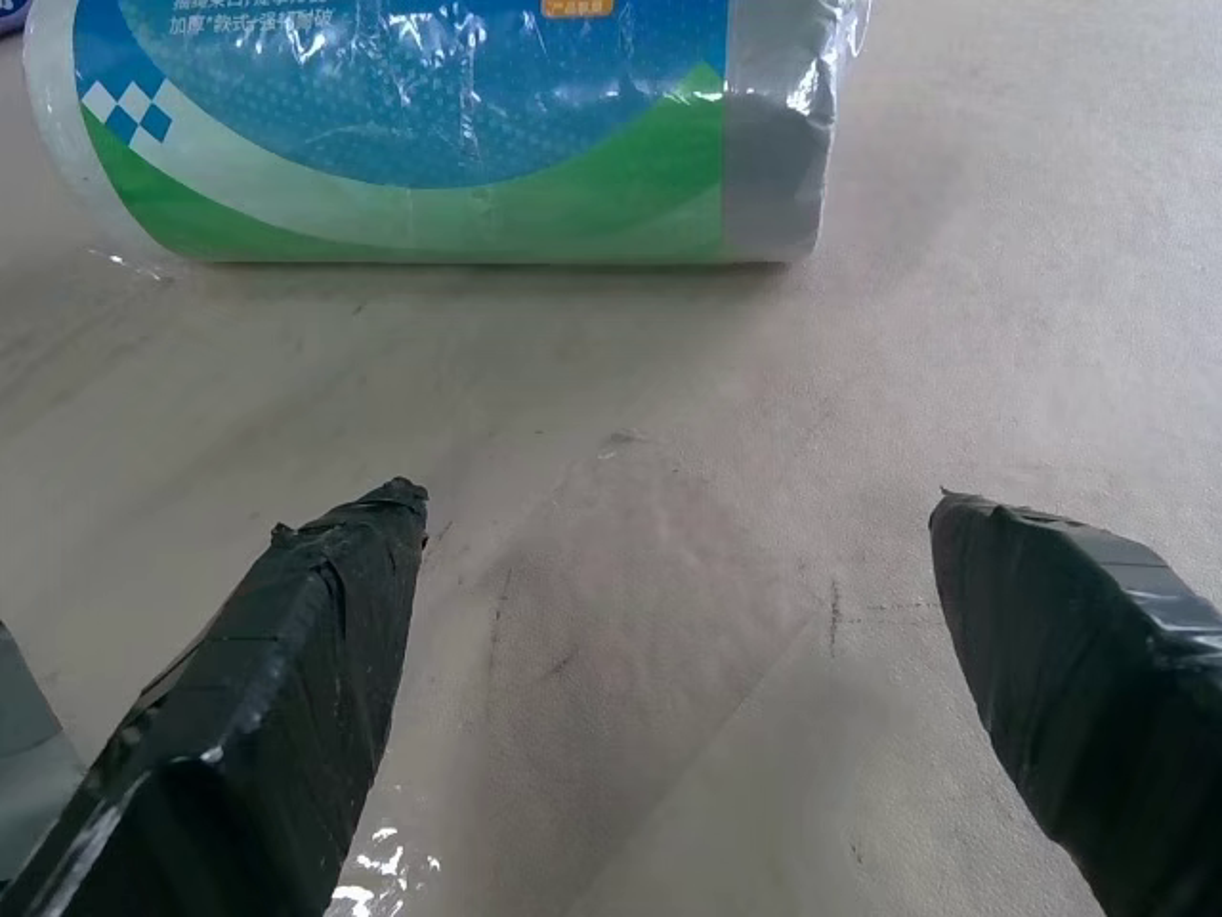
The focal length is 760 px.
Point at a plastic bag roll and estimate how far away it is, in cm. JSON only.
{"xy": [442, 123], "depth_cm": 14.2}
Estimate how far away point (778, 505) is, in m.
0.13
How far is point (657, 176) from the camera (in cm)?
14.1
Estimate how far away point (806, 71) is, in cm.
13.2
